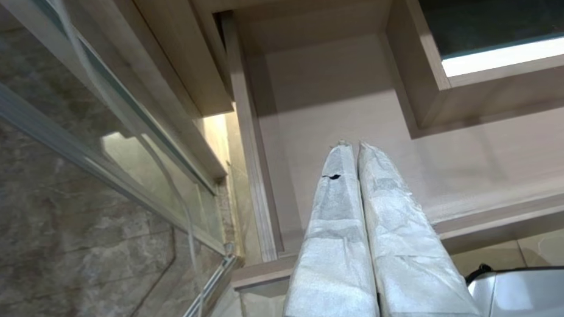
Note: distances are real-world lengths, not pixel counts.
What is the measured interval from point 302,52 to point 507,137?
1.191 ft

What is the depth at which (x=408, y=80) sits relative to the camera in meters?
0.602

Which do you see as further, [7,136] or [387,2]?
[7,136]

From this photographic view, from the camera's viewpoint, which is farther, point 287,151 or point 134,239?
point 134,239

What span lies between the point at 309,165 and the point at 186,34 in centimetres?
24.6

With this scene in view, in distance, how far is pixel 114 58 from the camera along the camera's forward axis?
0.444 meters

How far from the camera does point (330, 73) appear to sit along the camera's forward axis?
2.154ft

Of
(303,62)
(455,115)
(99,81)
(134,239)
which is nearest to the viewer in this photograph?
(99,81)

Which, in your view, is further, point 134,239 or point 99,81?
point 134,239

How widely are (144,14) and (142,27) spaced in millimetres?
17

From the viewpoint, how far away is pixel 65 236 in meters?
0.837

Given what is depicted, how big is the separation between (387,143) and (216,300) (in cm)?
45.1

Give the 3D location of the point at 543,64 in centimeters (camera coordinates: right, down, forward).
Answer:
(35.2, -12.8, 49.7)

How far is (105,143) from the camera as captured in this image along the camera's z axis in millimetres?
387

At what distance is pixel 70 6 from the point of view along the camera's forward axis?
0.372m

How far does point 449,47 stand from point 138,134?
55.8 centimetres

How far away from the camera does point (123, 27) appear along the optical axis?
1.408 feet

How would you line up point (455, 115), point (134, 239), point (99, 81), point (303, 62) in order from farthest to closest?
point (134, 239), point (303, 62), point (455, 115), point (99, 81)

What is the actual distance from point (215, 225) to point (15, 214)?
0.446 m

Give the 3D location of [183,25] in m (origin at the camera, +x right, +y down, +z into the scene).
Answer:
(-0.120, -0.164, 0.508)

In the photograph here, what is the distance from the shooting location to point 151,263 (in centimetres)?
79.6

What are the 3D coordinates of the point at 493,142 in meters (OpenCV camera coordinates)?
(0.332, -0.026, 0.584)

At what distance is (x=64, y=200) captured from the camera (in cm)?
87.3
